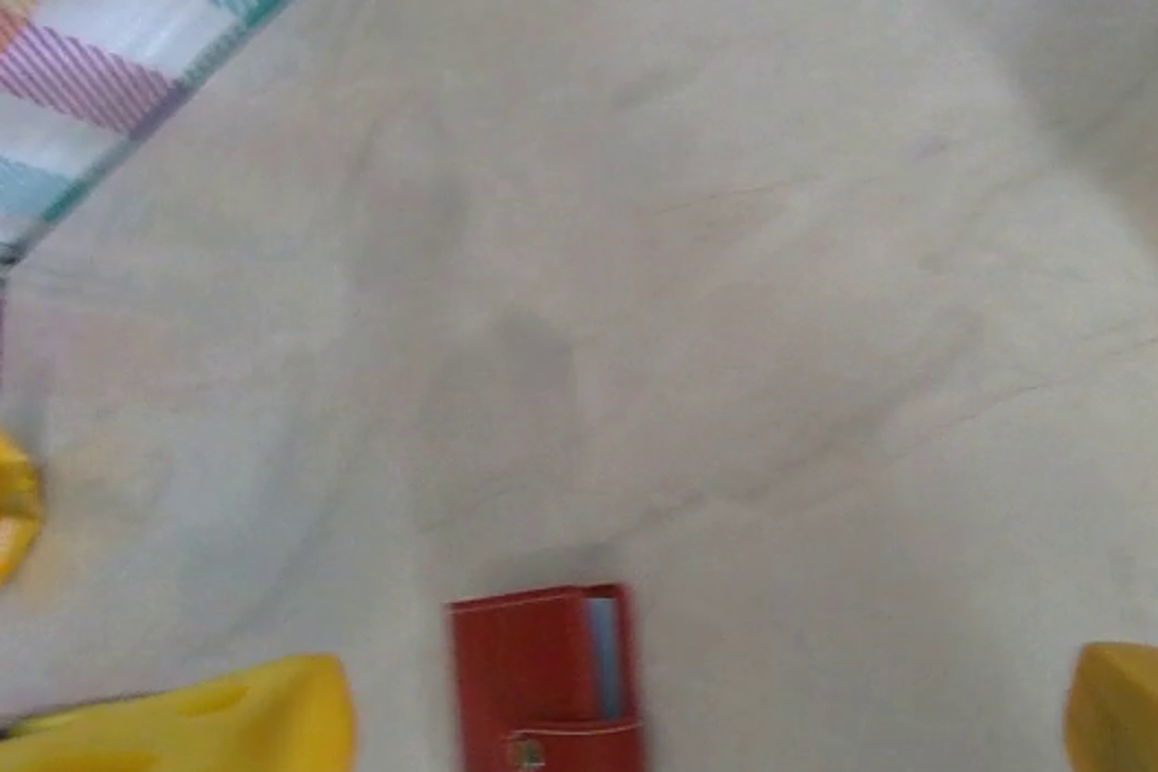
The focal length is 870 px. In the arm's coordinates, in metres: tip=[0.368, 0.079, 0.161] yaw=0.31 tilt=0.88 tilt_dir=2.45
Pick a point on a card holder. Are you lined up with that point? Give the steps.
Card holder: pixel (543, 733)
Where the gripper would land if lowered vertically: (1036, 632)
Gap right in the image ≈ -0.150 m
Gap up in the image ≈ -0.033 m
Image right, in the arm's axes = (cos(yaw), sin(yaw)) = (cos(0.31), sin(0.31)) = (0.952, 0.305)
Image up, in the arm's axes = (-sin(yaw), cos(yaw)) = (-0.305, 0.952)
Move = gap right × image right + gap up × image up = -0.150 × (0.952, 0.305) + (-0.033) × (-0.305, 0.952) = (-0.133, -0.077) m
Goal = tip + move = (0.368, 0.079) + (-0.133, -0.077) = (0.235, 0.002) m
Distance to move = √((-0.133)² + (-0.077)²) = 0.154 m
Lined up (within 0.02 m)? 0.154 ≥ 0.02, so no
